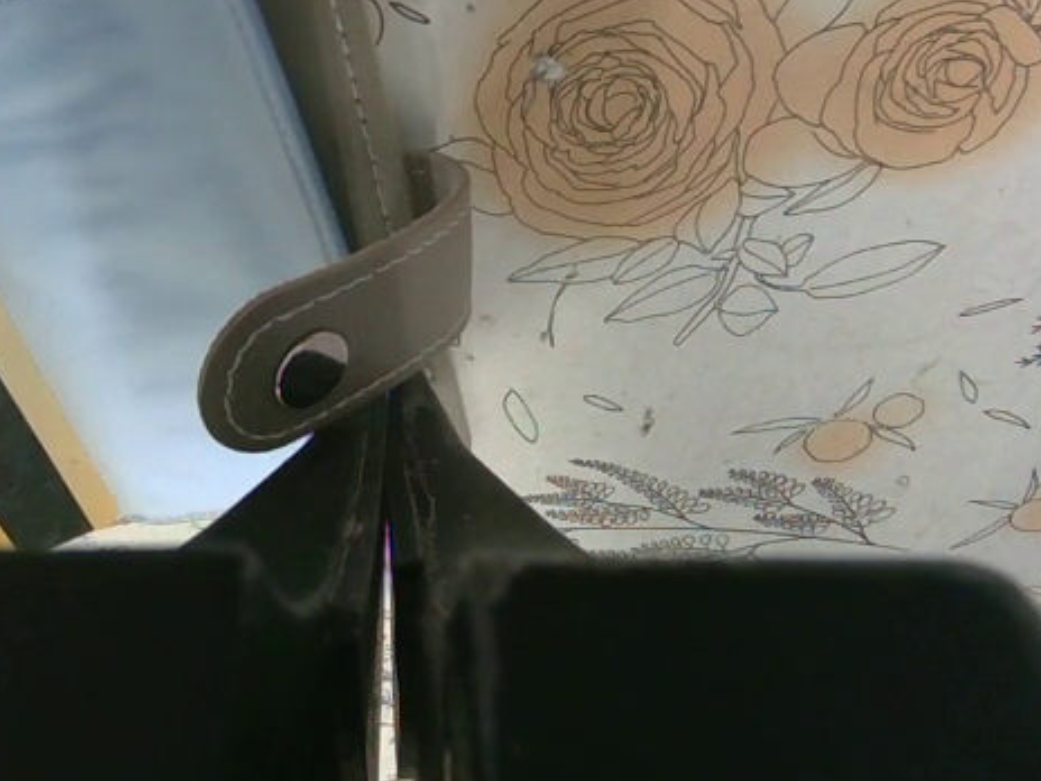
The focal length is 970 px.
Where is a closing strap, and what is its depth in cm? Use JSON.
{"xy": [389, 299], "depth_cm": 11.2}
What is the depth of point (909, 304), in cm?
15.0
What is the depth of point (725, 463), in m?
0.17
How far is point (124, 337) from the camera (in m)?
0.14
